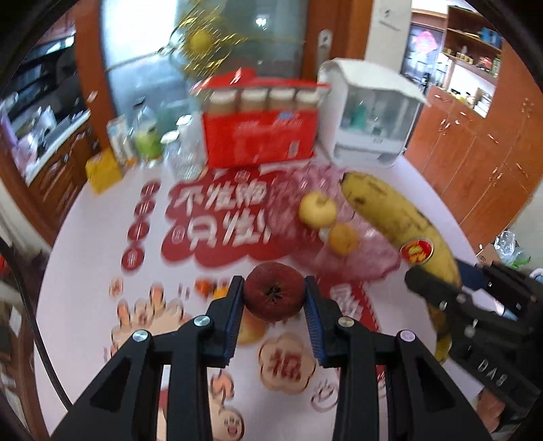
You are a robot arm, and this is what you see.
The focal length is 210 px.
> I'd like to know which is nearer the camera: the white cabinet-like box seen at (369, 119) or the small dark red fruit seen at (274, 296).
The small dark red fruit
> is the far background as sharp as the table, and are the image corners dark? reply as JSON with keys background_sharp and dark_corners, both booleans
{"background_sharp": false, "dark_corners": true}
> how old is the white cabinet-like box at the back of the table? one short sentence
The photo can't tell me how old it is.
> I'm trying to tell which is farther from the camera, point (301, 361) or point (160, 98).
Point (160, 98)
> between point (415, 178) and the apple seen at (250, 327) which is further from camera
Point (415, 178)
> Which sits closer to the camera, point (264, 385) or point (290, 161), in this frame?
Point (264, 385)
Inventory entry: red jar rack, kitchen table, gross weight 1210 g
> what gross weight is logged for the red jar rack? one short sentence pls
The logged gross weight is 1210 g.
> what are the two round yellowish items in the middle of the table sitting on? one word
plate
